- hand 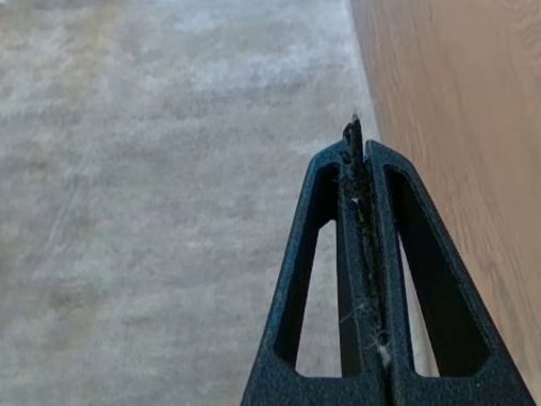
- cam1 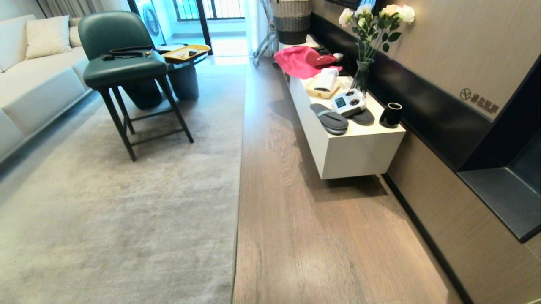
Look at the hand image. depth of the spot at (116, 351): 33.0 inches.
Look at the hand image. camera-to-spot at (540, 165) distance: 38.2 inches.
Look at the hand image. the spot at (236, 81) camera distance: 44.1 inches.
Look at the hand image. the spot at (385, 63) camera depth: 44.4 inches.
